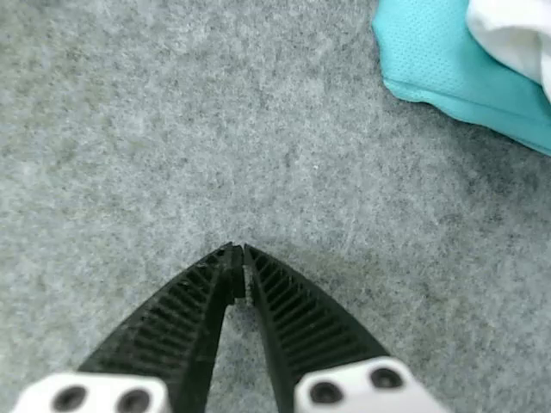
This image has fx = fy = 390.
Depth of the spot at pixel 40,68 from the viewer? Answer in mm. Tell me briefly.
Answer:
From the lens, the spot at pixel 40,68 is about 134 mm away.
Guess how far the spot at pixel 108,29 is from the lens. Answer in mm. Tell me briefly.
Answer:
The camera sees the spot at pixel 108,29 at a depth of 136 mm.
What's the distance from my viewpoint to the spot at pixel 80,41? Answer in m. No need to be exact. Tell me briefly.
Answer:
The distance from the camera to the spot at pixel 80,41 is 0.14 m.
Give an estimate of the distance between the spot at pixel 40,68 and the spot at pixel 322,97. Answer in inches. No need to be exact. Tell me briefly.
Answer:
The spot at pixel 40,68 and the spot at pixel 322,97 are 4 in apart.
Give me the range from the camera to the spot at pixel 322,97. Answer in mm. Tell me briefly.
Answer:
The distance from the camera to the spot at pixel 322,97 is 141 mm.
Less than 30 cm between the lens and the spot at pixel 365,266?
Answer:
yes
